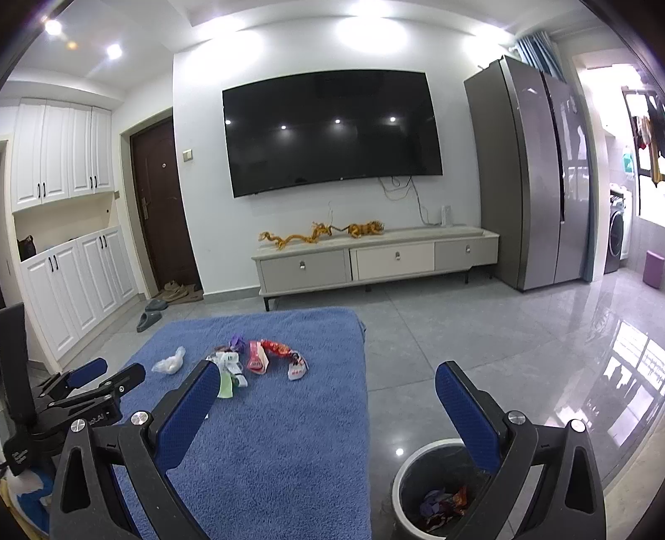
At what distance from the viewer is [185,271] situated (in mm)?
2584

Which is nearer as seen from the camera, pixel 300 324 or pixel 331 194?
pixel 300 324

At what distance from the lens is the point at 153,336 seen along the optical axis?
611mm

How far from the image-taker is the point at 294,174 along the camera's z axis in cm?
173.5

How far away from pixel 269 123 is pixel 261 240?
0.873m

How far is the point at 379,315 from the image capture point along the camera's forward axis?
1.550 metres

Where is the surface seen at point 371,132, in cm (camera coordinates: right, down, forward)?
(28.4, -100.5, 166.5)

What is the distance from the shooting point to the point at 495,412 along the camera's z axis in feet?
0.223

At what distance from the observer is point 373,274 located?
69.34 inches

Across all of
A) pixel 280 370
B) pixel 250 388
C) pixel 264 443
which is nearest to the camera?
pixel 264 443

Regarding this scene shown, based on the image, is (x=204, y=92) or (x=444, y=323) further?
(x=204, y=92)

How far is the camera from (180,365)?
18.16 inches

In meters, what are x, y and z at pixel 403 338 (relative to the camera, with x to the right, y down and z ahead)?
(0.376, 0.356, 1.289)

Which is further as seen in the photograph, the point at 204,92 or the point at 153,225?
the point at 153,225

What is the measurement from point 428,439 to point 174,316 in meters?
2.074

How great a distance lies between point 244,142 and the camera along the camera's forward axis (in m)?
1.626

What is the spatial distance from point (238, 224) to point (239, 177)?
0.369 meters

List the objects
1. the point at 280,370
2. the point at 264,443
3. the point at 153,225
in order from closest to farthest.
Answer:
the point at 264,443
the point at 280,370
the point at 153,225

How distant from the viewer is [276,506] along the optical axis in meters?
0.191

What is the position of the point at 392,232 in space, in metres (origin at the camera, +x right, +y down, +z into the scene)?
(0.439, -0.279, 1.856)

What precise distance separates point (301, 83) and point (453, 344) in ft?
6.442

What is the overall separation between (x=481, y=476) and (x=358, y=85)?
7.158ft

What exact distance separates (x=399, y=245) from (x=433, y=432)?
4.050 feet
